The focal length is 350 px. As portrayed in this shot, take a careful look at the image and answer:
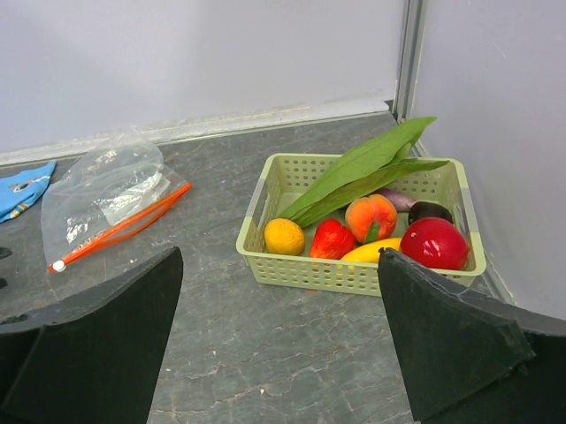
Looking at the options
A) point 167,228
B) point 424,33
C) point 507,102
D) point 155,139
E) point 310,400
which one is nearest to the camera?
point 310,400

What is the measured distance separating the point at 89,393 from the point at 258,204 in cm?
42.6

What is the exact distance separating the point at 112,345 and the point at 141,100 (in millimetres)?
779

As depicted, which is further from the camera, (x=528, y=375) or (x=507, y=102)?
(x=507, y=102)

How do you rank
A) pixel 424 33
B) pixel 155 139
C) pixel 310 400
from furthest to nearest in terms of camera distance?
pixel 155 139 > pixel 424 33 > pixel 310 400

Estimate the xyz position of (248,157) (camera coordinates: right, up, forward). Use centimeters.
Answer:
(-7.0, 11.5, 71.4)

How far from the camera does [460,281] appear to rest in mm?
393

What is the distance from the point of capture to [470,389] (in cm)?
7.7

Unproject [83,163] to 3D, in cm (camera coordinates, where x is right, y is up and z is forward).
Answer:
(-43.1, 10.7, 74.2)

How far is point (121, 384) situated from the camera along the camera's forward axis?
0.093 m

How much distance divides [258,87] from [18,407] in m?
0.764

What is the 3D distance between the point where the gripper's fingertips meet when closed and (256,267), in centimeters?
31.6

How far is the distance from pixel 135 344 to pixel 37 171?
835 mm

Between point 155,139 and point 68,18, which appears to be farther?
point 155,139

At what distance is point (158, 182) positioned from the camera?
632mm

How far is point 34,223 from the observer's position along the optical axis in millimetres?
654

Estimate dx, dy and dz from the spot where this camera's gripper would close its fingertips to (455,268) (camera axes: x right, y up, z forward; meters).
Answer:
(0.201, -0.047, 0.247)

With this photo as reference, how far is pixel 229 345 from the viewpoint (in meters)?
0.440

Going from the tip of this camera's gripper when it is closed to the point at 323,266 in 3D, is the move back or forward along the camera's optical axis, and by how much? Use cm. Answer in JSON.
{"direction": "forward", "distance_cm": 27.5}

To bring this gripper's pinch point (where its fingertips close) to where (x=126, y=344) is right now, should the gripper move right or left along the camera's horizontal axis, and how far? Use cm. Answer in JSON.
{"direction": "left", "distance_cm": 4.2}

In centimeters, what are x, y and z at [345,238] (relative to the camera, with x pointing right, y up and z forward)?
(8.5, -3.4, 47.2)

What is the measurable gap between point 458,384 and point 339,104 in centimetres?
77.1

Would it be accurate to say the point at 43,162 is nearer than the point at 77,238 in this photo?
No

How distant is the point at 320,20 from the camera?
2.201 ft

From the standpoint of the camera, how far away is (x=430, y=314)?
0.098m

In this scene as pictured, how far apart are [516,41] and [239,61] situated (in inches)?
19.53

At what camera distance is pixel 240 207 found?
2.012ft
